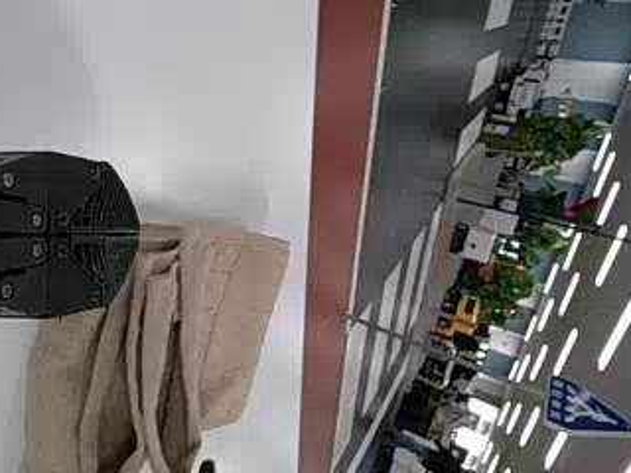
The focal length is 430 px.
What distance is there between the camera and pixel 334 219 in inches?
114.98

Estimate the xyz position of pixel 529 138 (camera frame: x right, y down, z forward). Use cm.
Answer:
(395.5, -181.9, 824.4)

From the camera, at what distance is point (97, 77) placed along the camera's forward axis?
0.230m

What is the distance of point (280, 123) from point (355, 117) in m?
2.463

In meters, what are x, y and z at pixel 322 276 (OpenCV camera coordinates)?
(0.041, 0.283, 3.020)

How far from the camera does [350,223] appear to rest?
10.570ft

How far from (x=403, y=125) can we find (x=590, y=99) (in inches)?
471.67

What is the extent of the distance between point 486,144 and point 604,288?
3.177 meters

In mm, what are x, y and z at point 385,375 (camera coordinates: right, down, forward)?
(995, 2009, 6271)

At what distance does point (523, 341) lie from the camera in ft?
42.767

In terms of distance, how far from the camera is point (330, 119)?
8.032ft

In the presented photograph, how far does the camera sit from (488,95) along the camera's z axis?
7528mm

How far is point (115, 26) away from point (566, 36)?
15.498 metres

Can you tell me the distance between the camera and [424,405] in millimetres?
8992

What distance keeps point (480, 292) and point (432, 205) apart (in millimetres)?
5003

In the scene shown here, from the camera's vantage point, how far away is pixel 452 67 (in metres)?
4.701

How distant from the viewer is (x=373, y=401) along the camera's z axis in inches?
237.80

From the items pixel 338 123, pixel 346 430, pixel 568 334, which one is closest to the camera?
pixel 338 123

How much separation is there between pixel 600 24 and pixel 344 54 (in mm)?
13396

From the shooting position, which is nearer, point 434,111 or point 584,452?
point 434,111

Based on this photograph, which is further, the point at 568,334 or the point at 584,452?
the point at 568,334

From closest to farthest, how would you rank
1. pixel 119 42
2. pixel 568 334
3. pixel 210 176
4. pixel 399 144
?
1. pixel 119 42
2. pixel 210 176
3. pixel 399 144
4. pixel 568 334

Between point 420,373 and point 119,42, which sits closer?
point 119,42
